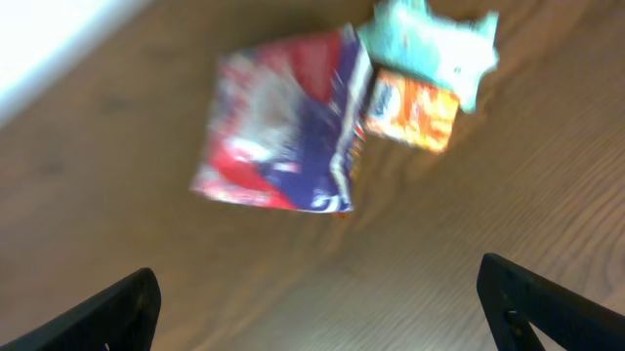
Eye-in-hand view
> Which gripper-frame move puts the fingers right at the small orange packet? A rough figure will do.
Right by 4 in, up by 0 in, forward by 9 in.
